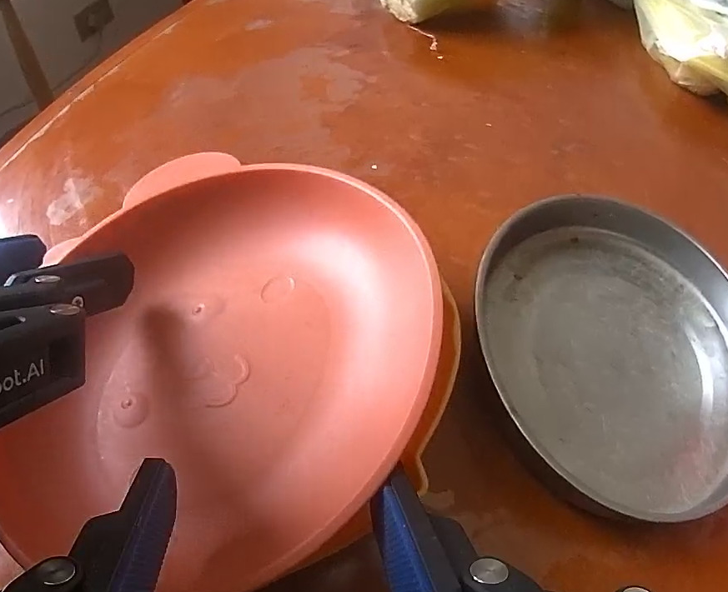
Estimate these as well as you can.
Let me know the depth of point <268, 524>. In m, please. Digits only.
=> 0.119
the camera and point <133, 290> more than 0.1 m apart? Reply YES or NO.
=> YES
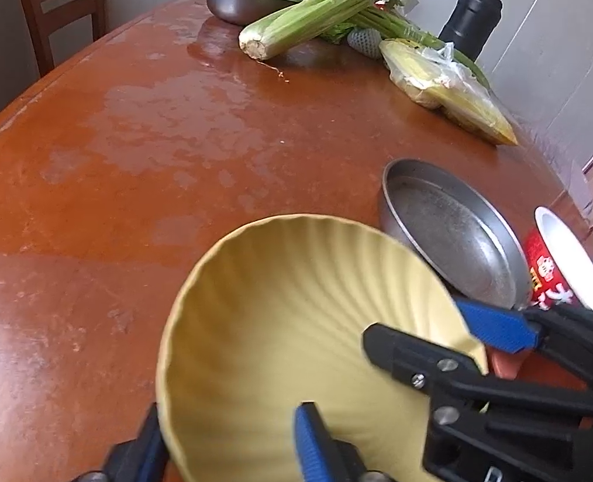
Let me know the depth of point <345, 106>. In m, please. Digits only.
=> 0.346
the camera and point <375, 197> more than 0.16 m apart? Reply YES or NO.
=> YES
